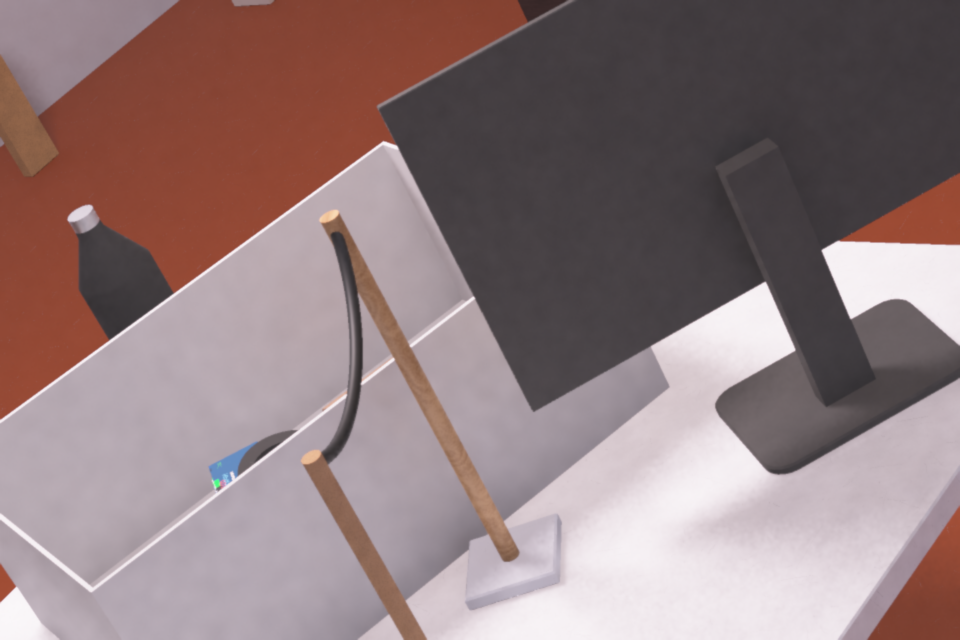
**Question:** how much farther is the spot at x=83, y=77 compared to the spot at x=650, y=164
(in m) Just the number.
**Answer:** 3.55

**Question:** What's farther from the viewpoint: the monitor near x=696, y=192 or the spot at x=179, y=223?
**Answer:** spot at x=179, y=223

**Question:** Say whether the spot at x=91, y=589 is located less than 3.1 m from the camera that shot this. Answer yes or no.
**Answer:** Yes.

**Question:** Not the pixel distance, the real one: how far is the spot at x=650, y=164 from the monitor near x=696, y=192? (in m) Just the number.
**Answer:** 0.06

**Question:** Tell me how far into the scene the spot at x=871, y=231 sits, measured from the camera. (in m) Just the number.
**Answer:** 3.78

